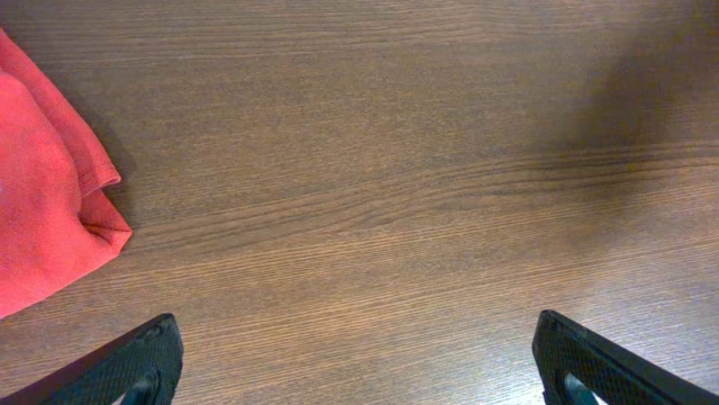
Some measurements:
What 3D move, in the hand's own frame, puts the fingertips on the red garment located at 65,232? 7.7 in to the left; 2.0 in down; 5.3 in forward
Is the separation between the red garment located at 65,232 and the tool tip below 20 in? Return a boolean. True
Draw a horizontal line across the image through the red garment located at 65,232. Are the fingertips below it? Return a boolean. True
